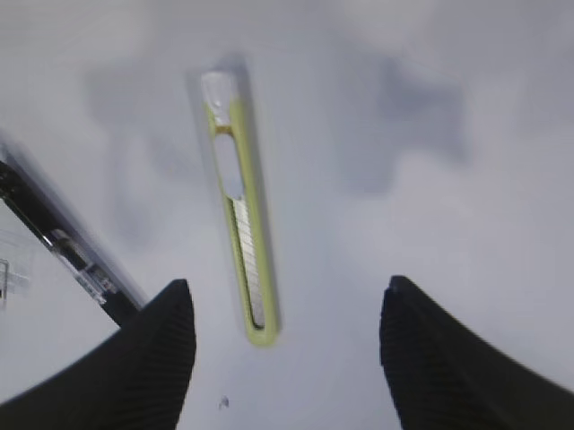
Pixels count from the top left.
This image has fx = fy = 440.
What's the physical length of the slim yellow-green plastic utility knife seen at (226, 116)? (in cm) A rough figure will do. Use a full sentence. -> The true length of the slim yellow-green plastic utility knife seen at (226, 116), not its pixel size, is 13 centimeters.
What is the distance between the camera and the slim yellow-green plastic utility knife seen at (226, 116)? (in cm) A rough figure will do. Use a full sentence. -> From where the picture was taken, the slim yellow-green plastic utility knife seen at (226, 116) is about 18 centimeters away.
